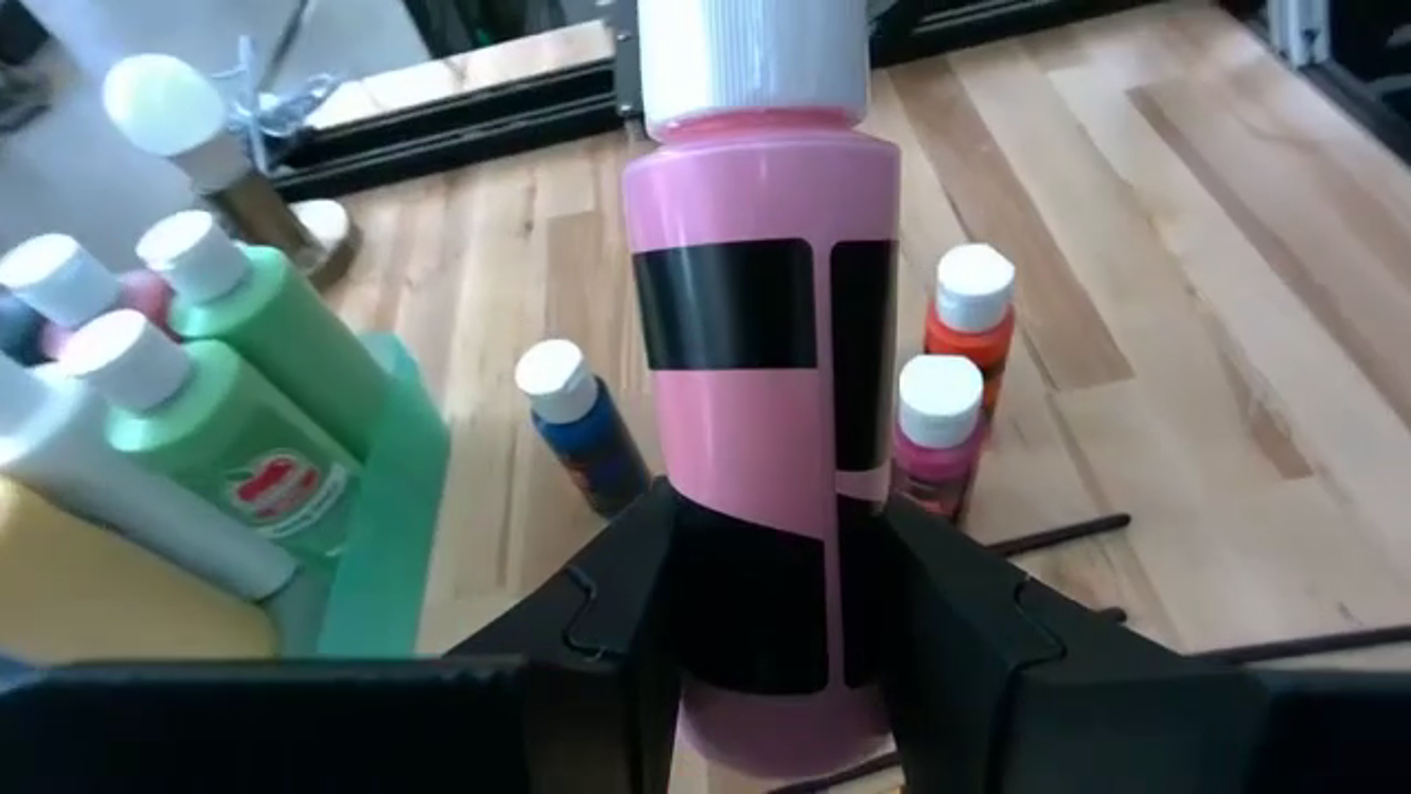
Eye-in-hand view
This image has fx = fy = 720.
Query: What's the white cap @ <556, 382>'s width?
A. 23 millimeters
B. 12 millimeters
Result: A. 23 millimeters
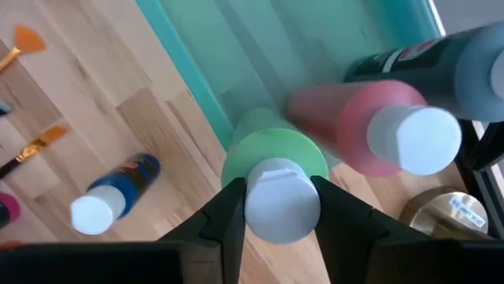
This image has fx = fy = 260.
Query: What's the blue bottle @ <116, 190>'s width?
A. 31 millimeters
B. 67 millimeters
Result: A. 31 millimeters
